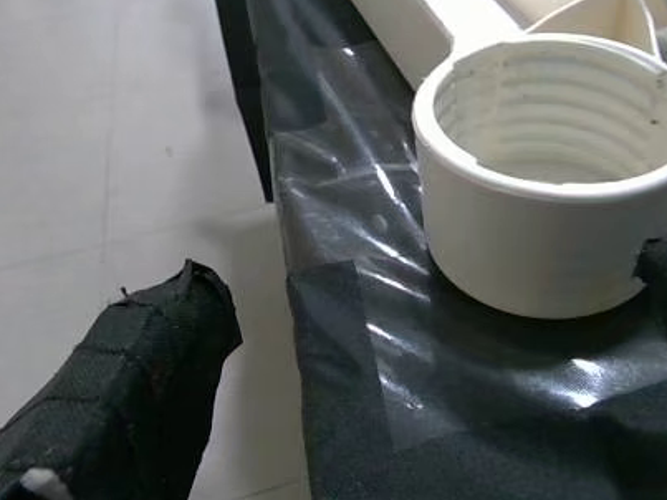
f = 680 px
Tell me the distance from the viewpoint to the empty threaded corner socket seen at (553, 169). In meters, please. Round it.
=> 0.17 m.
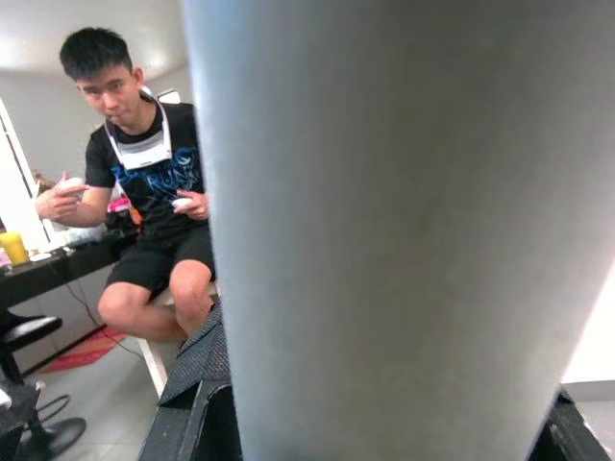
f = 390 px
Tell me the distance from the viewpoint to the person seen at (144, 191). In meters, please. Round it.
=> 1.15 m.
